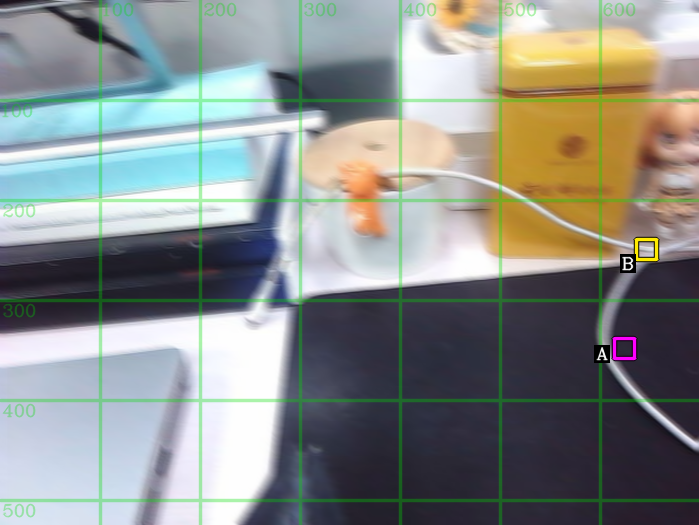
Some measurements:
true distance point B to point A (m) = 0.091
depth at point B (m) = 0.332
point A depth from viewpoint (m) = 0.275
